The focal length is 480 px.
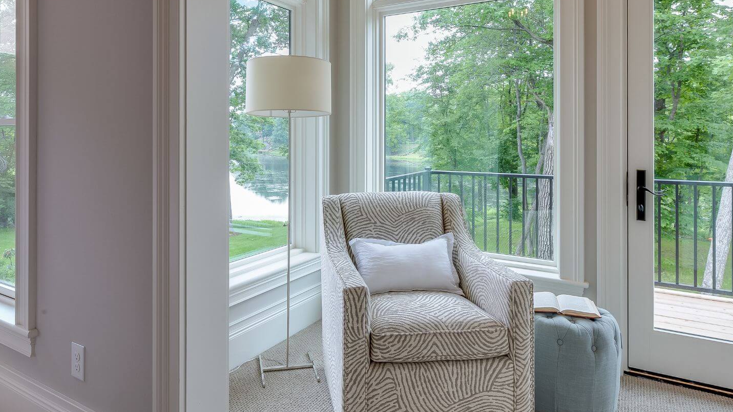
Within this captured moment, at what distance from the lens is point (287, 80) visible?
6.89ft

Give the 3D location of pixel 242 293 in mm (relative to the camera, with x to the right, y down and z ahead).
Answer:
(-646, 447, 2464)

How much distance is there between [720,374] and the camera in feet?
7.69

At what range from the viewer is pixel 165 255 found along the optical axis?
50.0 inches

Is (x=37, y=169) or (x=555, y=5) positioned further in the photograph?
(x=555, y=5)

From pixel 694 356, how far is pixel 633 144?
1.04 metres

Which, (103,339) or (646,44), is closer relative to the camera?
(103,339)

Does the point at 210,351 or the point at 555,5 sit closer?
the point at 210,351

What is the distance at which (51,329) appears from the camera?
164cm

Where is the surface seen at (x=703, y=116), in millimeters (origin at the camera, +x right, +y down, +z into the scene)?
(1576, -425, 2329)

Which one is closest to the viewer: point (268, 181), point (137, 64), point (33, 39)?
point (137, 64)

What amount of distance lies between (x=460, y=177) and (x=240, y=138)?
1.34m

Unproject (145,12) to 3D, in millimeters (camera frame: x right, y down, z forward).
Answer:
(-619, -543, 1291)

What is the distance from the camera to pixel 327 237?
233cm

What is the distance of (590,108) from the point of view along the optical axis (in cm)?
249

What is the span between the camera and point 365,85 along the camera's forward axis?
306 cm

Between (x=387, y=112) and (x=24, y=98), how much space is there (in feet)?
6.72

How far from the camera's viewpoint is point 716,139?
2313 millimetres

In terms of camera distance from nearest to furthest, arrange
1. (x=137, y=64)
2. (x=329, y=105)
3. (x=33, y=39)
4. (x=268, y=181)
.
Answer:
1. (x=137, y=64)
2. (x=33, y=39)
3. (x=329, y=105)
4. (x=268, y=181)

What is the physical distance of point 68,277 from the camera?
5.18ft

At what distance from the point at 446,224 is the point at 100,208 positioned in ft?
5.35

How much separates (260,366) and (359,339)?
0.94m

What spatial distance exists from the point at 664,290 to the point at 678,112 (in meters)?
0.87
